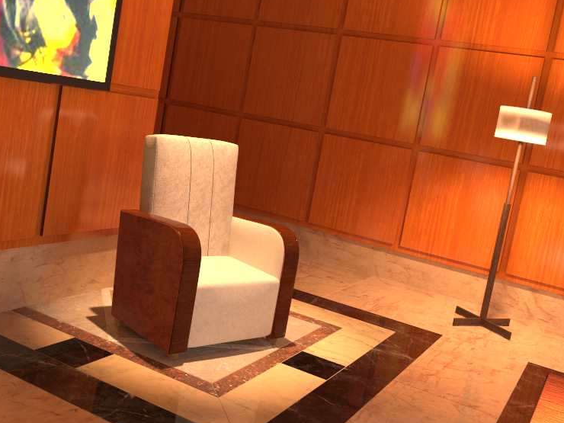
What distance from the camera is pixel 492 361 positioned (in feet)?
12.7

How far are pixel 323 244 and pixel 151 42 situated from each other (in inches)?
99.7

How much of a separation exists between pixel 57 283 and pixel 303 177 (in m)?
2.58

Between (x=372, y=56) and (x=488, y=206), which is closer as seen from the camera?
(x=488, y=206)

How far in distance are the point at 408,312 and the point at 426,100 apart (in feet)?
5.40

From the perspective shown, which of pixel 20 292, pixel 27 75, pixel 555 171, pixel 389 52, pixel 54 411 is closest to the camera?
pixel 54 411

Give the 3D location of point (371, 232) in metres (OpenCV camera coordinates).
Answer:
(0.71, 0.16, 5.40)

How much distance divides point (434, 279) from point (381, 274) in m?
0.42

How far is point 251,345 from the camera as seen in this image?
11.2 ft

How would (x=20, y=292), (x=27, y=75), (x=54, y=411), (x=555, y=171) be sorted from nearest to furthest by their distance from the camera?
(x=54, y=411)
(x=27, y=75)
(x=20, y=292)
(x=555, y=171)

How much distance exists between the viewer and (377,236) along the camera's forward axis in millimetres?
5378

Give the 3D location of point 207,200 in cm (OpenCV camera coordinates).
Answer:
(-39, -6, 349)

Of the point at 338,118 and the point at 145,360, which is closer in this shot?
the point at 145,360

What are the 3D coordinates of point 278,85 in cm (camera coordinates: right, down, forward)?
(-3, -107, 569)

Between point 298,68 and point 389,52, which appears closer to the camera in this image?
point 389,52

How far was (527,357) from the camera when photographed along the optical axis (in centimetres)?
405

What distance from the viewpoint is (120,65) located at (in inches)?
139

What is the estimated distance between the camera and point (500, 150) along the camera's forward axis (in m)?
4.92

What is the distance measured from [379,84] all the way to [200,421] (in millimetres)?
3447

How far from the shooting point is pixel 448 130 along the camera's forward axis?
508 centimetres

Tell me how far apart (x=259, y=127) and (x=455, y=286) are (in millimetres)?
2077

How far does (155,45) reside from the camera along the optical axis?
3.74 metres

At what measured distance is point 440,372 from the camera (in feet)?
11.6
